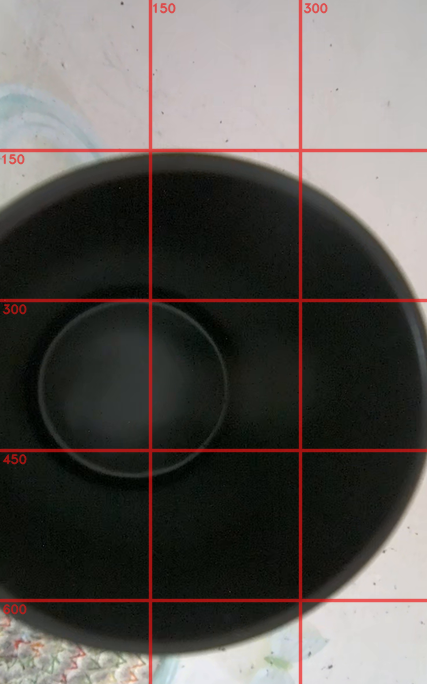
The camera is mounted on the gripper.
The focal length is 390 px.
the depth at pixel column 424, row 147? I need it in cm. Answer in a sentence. It's about 22.7 centimeters away.
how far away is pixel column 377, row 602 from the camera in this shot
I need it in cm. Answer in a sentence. That's 20.1 centimeters.
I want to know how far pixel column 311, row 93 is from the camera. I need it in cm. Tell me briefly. Approximately 20.6 centimeters.
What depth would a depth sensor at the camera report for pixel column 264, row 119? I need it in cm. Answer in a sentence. The depth is 19.7 centimeters.
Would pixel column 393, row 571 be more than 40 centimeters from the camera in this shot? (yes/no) no
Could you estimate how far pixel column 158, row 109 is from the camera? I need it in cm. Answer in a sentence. The camera is 18.0 centimeters from pixel column 158, row 109.
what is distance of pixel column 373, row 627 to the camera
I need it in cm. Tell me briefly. About 20.0 centimeters.
